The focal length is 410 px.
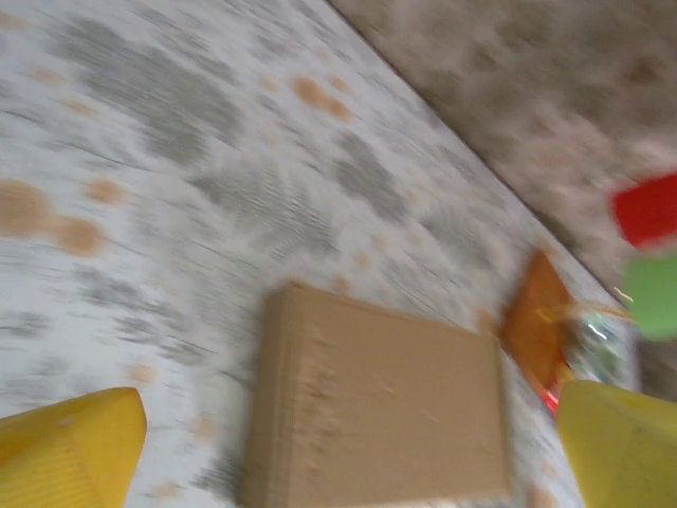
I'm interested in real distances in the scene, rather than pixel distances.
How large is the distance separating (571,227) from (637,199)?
289mm

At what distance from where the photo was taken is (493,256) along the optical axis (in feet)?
1.991

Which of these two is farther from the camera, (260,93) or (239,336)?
(260,93)

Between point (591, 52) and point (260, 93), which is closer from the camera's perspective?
point (260, 93)

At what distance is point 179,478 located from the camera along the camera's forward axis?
28.1 centimetres

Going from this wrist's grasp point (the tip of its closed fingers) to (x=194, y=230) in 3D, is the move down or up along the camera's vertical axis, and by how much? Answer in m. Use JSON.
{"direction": "up", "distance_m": 0.054}

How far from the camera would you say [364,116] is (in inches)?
20.13

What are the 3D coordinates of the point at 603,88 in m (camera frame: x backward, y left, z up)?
(-0.535, -0.343, 0.218)

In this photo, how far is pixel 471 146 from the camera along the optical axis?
0.669 meters

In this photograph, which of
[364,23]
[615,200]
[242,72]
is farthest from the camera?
[364,23]

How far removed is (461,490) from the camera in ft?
1.211

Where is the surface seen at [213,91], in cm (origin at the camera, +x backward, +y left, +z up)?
(-38.3, 12.1, 15.2)

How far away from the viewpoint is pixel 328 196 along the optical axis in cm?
43.7

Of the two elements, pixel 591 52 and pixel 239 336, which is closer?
pixel 239 336

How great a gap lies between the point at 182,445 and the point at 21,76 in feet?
0.930

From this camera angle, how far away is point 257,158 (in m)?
0.395

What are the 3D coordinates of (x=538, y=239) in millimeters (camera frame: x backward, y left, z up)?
(-716, -343, 26)

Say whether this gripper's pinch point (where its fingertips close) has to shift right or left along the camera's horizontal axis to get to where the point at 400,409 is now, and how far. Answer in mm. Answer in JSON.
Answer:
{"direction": "right", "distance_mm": 48}

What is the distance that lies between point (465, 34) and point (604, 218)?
41.3cm

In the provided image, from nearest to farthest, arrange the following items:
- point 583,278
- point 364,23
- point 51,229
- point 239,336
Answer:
1. point 51,229
2. point 239,336
3. point 364,23
4. point 583,278

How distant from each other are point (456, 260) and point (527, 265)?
0.188 metres

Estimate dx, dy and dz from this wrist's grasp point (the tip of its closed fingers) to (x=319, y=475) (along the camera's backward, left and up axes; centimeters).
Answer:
(-19.5, 1.7, -12.1)

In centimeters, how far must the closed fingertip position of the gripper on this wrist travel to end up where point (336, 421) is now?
23.5

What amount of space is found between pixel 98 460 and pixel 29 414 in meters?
0.016

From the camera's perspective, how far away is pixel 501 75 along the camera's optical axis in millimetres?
560

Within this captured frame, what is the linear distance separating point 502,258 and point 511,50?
0.287 metres

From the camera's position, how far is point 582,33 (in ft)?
1.612
